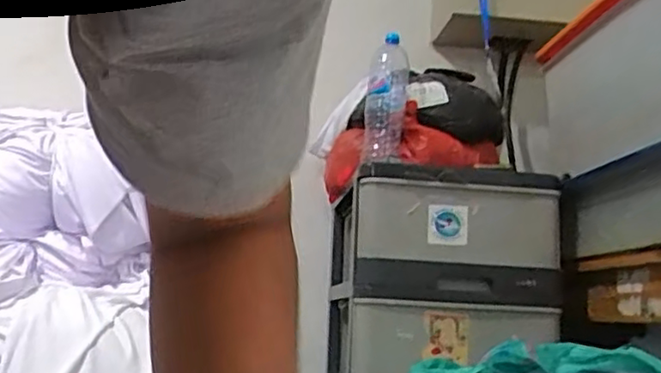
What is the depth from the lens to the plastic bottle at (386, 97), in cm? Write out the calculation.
Edges: (392, 32), (379, 160)
True size across the view ≈ 27.6 cm
Apparent size = √((392 − 379)² + (160 − 32)²) = 129 px
Focal length ≈ 670 px
Depth = focal length × true size ÷ apparent size = 670 × 27.6 ÷ 129 = 143.3 cm
